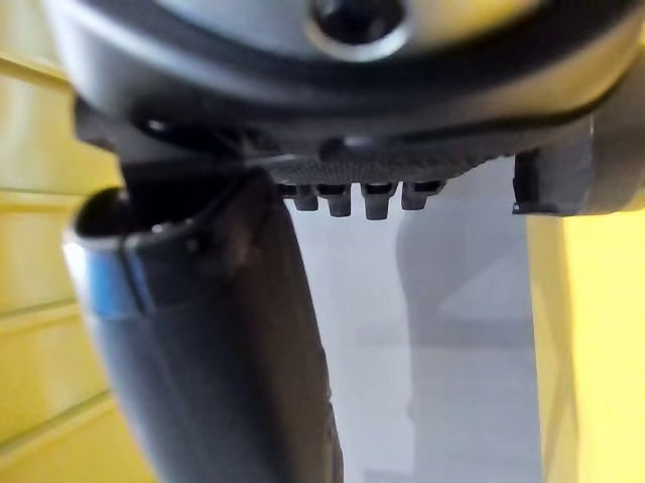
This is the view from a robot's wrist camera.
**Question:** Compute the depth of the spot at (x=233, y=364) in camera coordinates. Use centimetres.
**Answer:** 6.9 centimetres

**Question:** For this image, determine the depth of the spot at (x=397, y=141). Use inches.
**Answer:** 2.5 inches

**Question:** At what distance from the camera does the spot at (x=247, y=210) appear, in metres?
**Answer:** 0.056 metres

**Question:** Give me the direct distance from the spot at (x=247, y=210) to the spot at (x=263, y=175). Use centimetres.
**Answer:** 1.2 centimetres

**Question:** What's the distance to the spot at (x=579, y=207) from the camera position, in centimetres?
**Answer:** 7.3 centimetres

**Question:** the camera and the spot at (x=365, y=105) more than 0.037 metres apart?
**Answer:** yes

